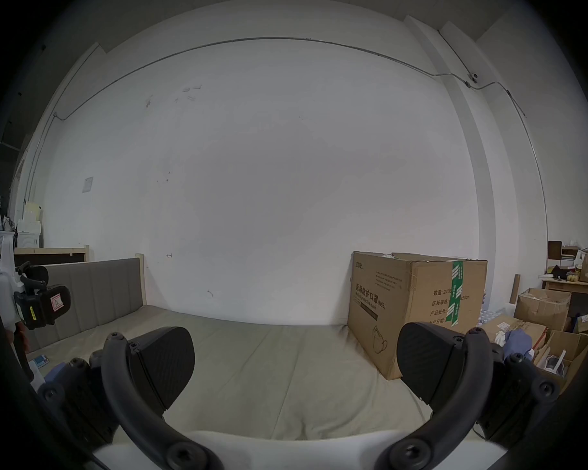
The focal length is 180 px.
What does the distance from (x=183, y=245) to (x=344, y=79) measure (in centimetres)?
187.4

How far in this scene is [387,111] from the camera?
1181 millimetres

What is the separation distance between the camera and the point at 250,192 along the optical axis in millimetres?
1143

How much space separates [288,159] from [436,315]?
119.0 cm

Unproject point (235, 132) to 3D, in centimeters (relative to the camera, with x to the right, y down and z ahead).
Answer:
(-42.4, -74.4, 115.6)

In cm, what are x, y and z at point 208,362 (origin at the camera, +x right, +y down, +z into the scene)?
(-37.0, 54.4, 60.6)

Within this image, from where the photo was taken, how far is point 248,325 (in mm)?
1046

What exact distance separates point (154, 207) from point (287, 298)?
1.176 meters

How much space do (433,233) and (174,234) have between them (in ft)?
6.310

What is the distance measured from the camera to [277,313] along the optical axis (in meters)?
1.118

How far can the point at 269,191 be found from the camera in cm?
114.8

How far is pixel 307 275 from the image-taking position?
44.75 inches

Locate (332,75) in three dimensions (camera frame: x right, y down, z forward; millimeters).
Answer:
(324, -1402, 1192)

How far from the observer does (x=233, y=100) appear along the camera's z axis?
3.821ft

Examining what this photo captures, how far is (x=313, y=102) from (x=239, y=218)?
104.5cm

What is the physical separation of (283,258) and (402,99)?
1.742 meters

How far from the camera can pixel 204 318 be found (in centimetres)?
104.5

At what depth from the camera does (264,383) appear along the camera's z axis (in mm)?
534
